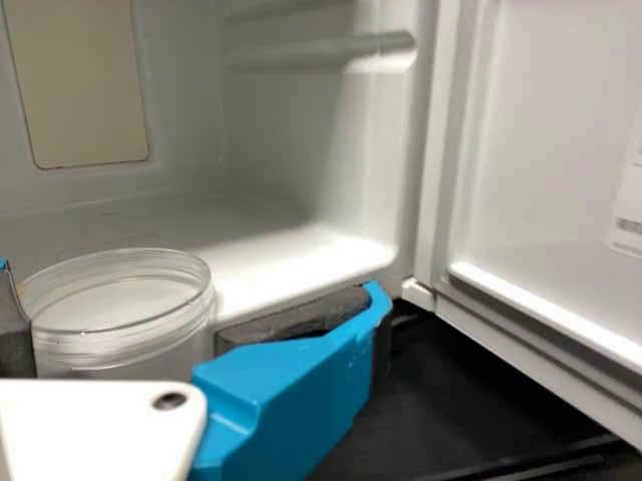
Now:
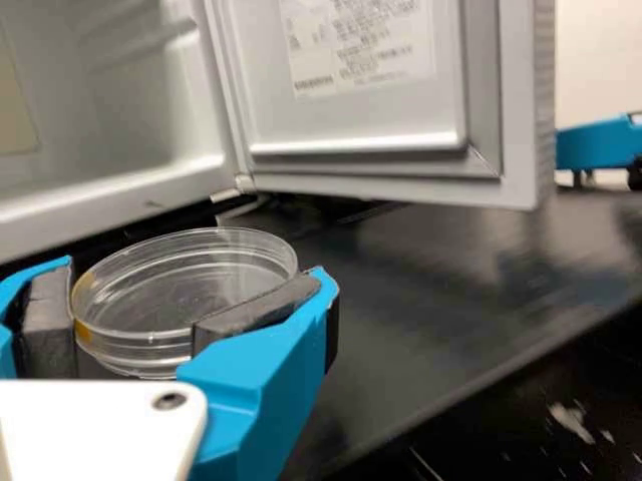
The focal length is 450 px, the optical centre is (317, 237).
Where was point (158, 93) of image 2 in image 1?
[317, 127]
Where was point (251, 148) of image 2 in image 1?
[451, 265]
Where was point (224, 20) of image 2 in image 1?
[476, 49]
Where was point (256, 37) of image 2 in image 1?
[543, 97]
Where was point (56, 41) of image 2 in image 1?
[197, 22]
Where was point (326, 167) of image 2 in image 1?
out of view
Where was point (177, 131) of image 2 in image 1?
[330, 187]
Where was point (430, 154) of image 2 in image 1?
out of view
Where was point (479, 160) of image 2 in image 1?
out of view
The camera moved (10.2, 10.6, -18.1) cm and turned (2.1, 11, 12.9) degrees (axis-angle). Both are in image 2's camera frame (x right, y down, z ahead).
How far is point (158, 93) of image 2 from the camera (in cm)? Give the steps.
In image 1: (317, 127)
Lens distortion: small
With the camera's turn undone = (317, 127) rotated by (-2.1, -11, -12.9) degrees = (207, 154)
Disparity in y = 154 - 93 = 61 px
Pixels from centre = 154 - 237 = -83 px
Depth = (focal length * move down - pixels from centre * move ahead) / disparity = (450 * 10.6 - (-83) * (-18.1)) / 61 = (4770 - 1502.3) / 61 = 3267.7 / 61 = 53.6 cm
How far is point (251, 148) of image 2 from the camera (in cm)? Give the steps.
In image 1: (451, 265)
Lens distortion: small
With the camera's turn undone = (451, 265) rotated by (-2.1, -11, -12.9) degrees = (366, 260)
Disparity in x = 366 - 251 = 115 px
Pixels from centre = 366 - 317 = 49 px
Depth = (focal length * move right - pixels from centre * move ahead) / disparity = (450 * 10.2 - 49 * (-18.1)) / 115 = (4590 - (-886.9)) / 115 = 5476.9 / 115 = 47.6 cm
